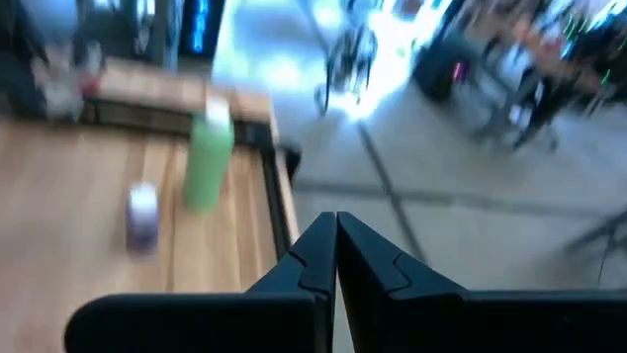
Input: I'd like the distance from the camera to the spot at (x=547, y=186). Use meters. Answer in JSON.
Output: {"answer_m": 2.92}
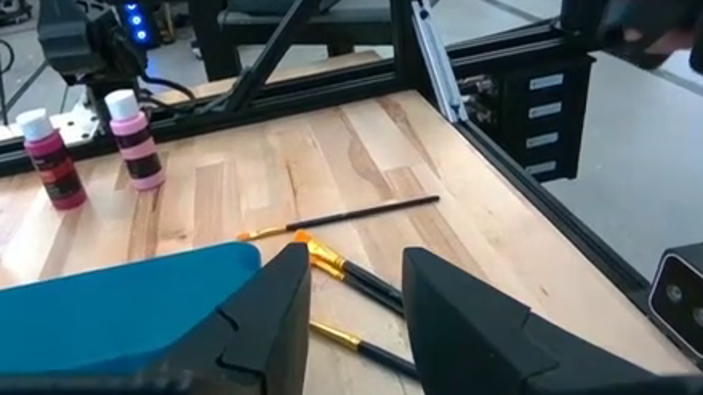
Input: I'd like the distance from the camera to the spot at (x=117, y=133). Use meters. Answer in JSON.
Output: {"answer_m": 0.48}
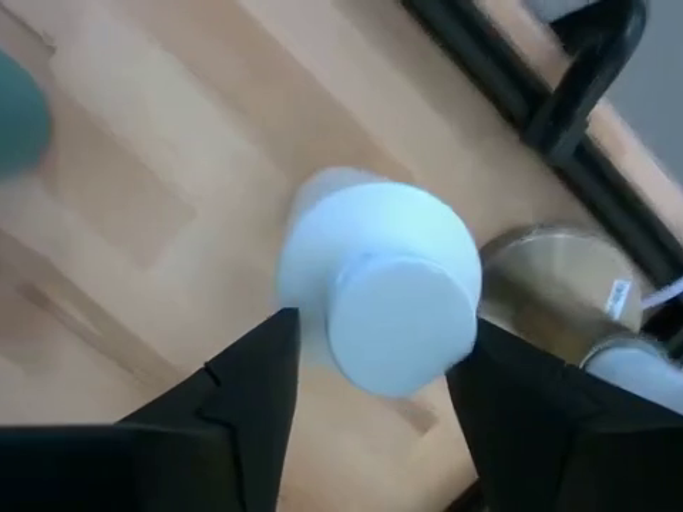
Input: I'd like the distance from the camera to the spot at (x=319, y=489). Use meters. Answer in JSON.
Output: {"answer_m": 0.28}
